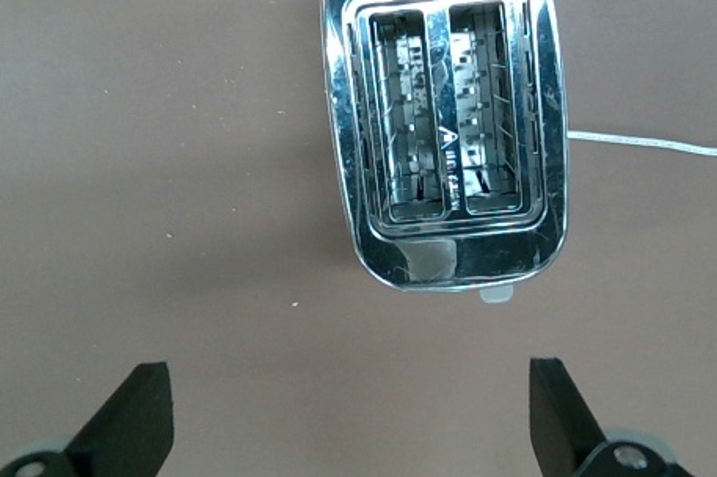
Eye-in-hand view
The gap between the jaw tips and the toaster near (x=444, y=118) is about 259 millimetres.
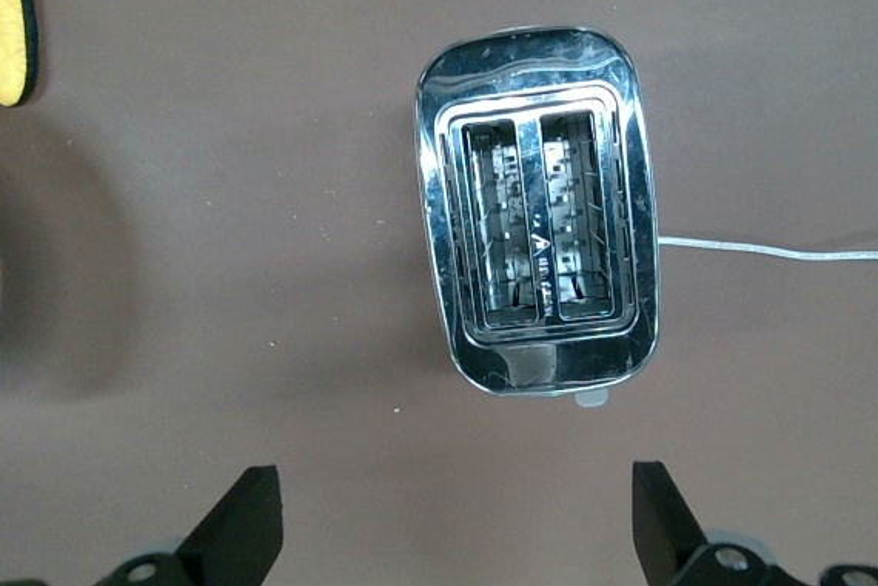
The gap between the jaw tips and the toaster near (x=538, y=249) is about 257 millimetres.
